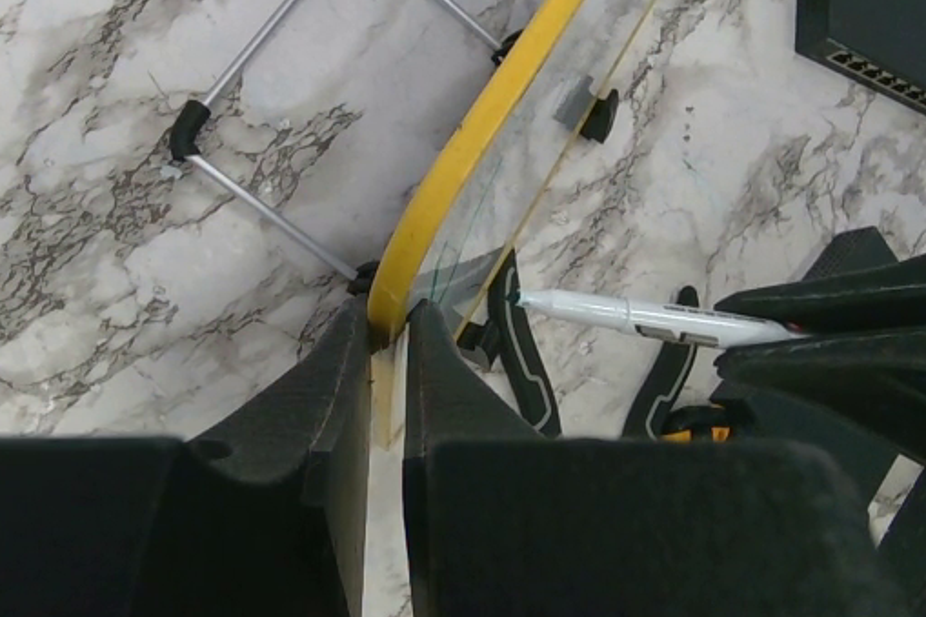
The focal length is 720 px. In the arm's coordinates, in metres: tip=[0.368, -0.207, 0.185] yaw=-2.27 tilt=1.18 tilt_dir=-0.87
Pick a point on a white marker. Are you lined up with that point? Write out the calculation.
White marker: pixel (668, 323)
Spot straight below the gripper: (259, 371)
Error right in the picture ≈ 0.081 m
Error up in the picture ≈ 0.004 m
Picture right, in the arm's axes = (cos(yaw), sin(yaw)) = (cos(-2.27), sin(-2.27)) = (-0.644, -0.765)
Picture up, in the arm's axes = (-sin(yaw), cos(yaw)) = (0.765, -0.644)
Move = error right × picture right + error up × picture up = 0.081 × (-0.644, -0.765) + 0.004 × (0.765, -0.644) = (-0.049, -0.065) m
New position = tip + move = (0.368, -0.207) + (-0.049, -0.065) = (0.319, -0.272) m
Length of the move = √((-0.049)² + (-0.065)²) = 0.081 m
Lined up (within 0.02 m)? 0.081 ≥ 0.02, so no
